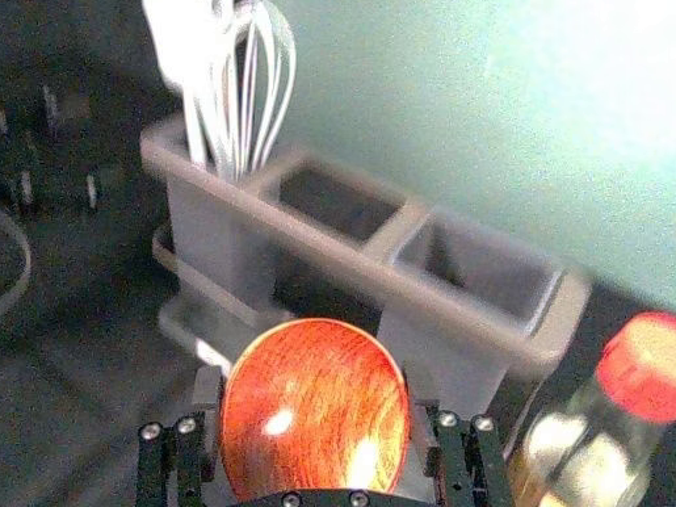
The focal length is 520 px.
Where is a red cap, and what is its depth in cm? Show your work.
Pixel: (647, 372)
Edges: (647, 313), (647, 419)
Size in the image = 419 − 313 = 106 px
Physical size ≈ 4.0 cm
Distance = focal length × physical size / size in the image = 520 × 4.0 / 106 = 19.6 cm
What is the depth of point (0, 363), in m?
0.362
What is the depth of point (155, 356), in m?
0.371
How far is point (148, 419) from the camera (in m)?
0.337
